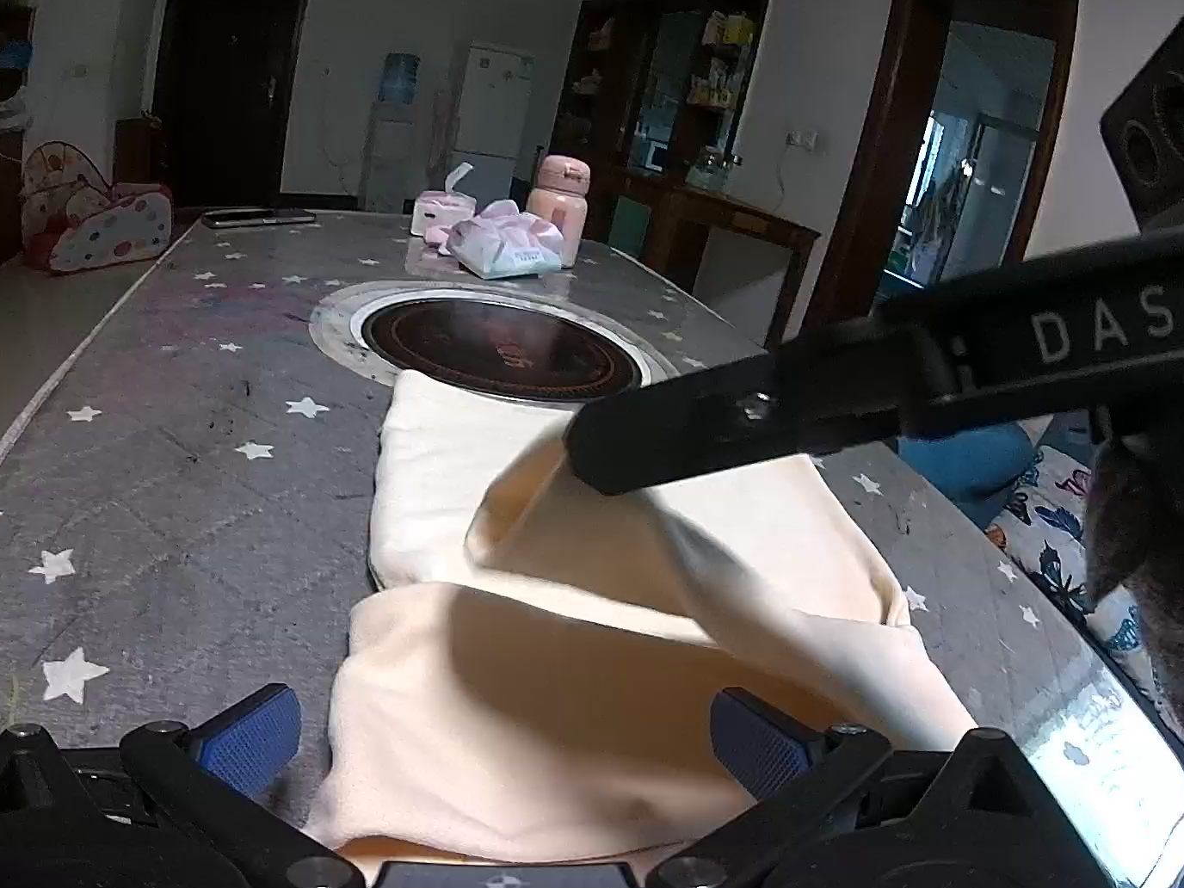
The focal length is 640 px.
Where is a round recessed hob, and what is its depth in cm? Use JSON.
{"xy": [490, 348], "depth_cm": 51.4}
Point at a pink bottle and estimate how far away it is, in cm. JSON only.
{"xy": [562, 181], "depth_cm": 73.5}
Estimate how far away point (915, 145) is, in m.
1.837
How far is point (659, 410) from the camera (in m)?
0.098
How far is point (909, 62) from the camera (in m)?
1.583
